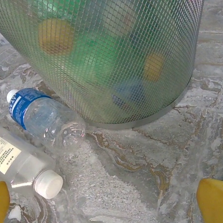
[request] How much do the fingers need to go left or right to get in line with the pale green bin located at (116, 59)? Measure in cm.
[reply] right by 1.2 centimeters
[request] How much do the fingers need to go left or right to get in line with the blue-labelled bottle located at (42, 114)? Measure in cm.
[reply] left by 8.0 centimeters
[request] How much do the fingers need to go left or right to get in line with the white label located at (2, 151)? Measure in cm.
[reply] left by 12.8 centimeters
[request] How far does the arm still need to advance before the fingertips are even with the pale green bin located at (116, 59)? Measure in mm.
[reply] 101 millimeters
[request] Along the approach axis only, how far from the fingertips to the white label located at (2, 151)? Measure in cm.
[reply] 13.4 centimeters
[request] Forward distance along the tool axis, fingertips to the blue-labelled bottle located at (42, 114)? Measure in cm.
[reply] 16.6 centimeters
